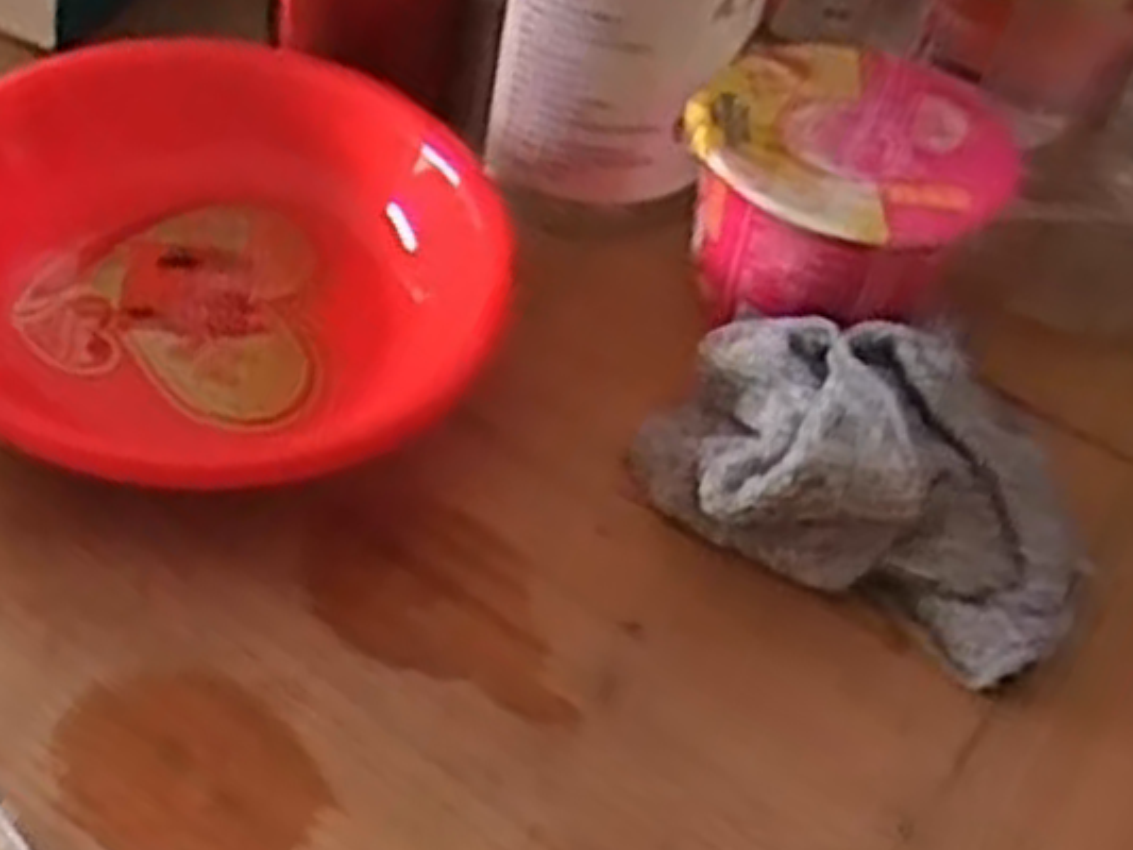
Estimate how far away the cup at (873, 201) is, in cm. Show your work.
Endpoints: (696, 183), (1020, 183)
Actual span ≈ 10.8 cm
Apparent span = 1020 − 696 = 324 px
Focal length ≈ 1650 px
Depth = focal length × actual span ÷ apparent span = 1650 × 10.8 ÷ 324 = 55.0 cm
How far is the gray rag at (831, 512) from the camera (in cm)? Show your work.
Endpoints: (647, 420), (1059, 646)
Actual span ≈ 14.0 cm
Apparent span = √((1059 − 647)² + (646 − 420)²) = 470 px
Depth = focal length × actual span ÷ apparent span = 1650 × 14.0 ÷ 470 = 49.1 cm
